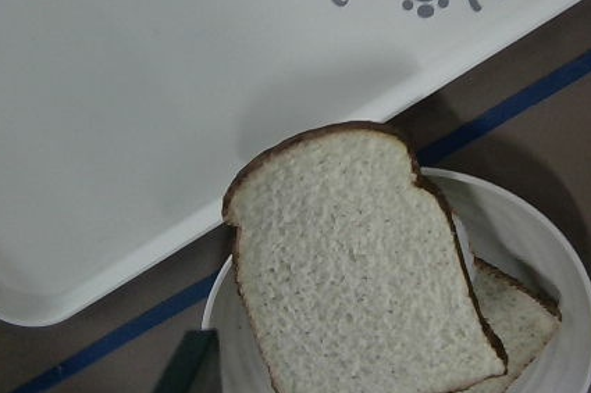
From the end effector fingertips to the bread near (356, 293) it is 0.134 meters.
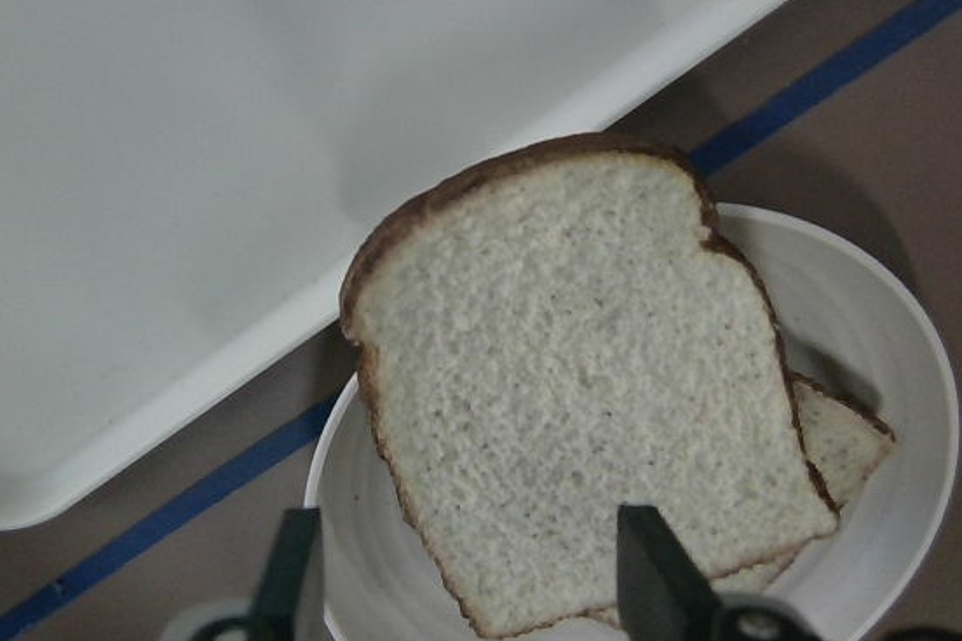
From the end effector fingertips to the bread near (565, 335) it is 0.058 meters.
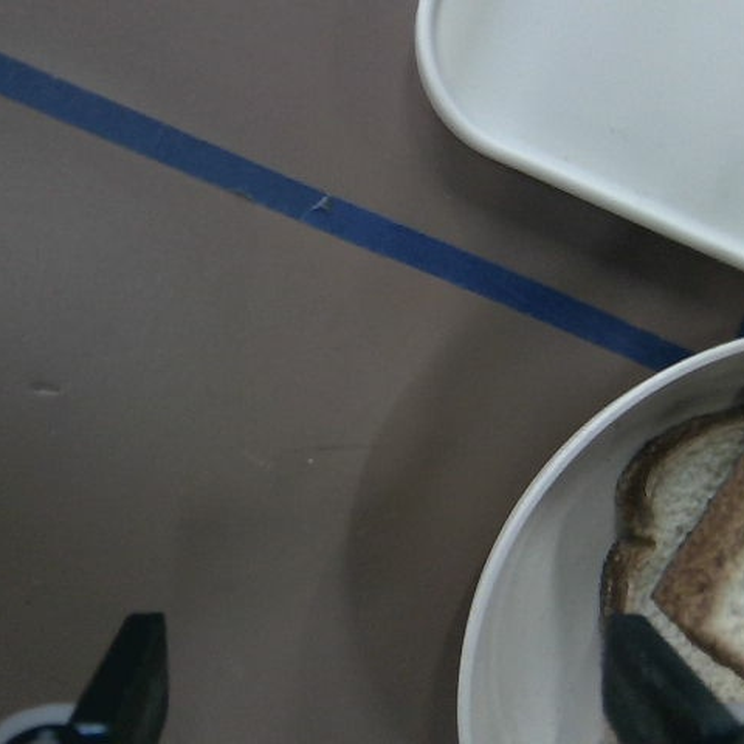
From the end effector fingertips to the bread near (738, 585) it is 0.093 meters.
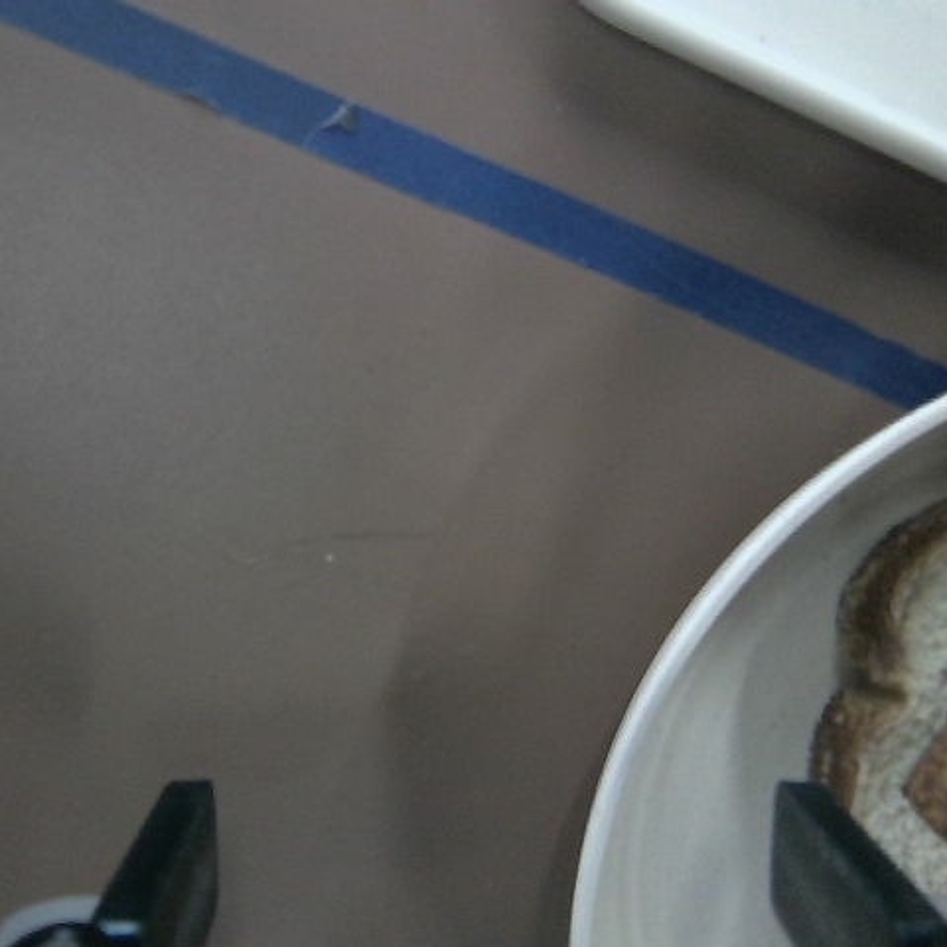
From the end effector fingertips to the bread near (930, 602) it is 0.083 meters.
